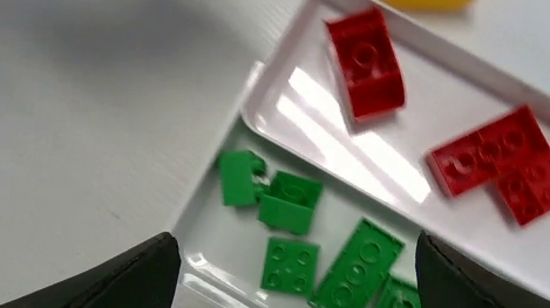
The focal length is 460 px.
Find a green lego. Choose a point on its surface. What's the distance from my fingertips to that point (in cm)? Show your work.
Where the fingertips would meet: pixel (296, 245), depth: about 14.9 cm
Green lego: pixel (371, 251), depth: about 28.6 cm
Ahead = object depth - fingertip depth = 28.6 - 14.9 = 13.7 cm
Right of the fingertips: about 4.1 cm
Down from the fingertips: about 1.9 cm
Distance = sqrt(ahead^2 + right^2 + down^2) = sqrt(13.7^2 + 4.1^2 + 1.9^2) = 14.4 cm
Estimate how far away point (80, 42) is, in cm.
31.2
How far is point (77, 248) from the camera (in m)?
0.306
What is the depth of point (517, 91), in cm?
28.2
